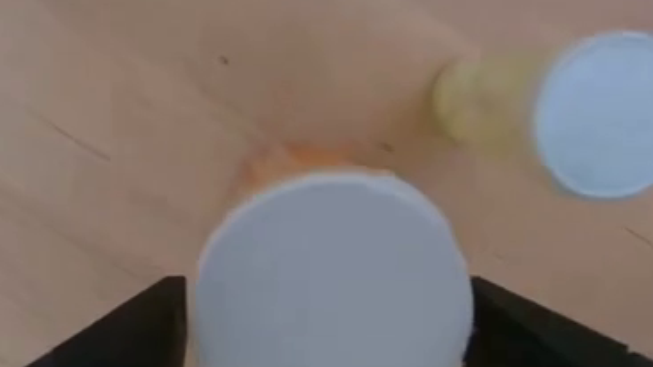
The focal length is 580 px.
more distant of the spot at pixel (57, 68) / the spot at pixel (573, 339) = spot at pixel (57, 68)
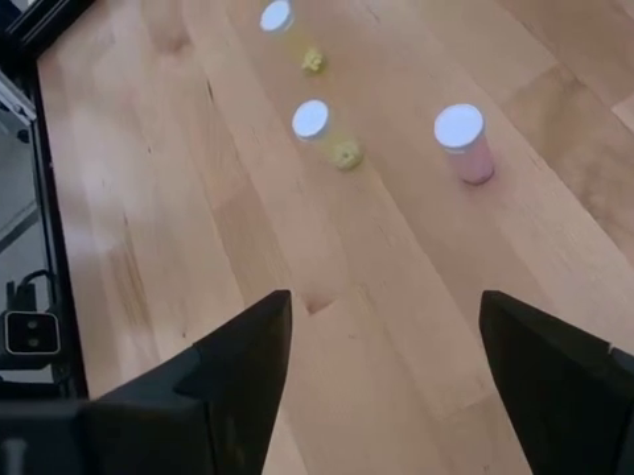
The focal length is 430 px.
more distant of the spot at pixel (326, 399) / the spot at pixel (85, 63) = spot at pixel (85, 63)
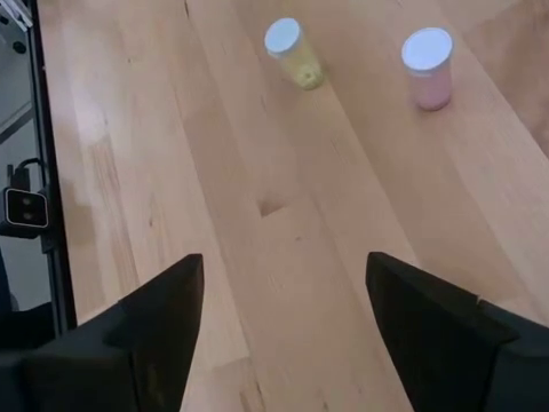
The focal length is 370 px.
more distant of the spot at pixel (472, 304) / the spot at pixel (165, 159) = spot at pixel (165, 159)
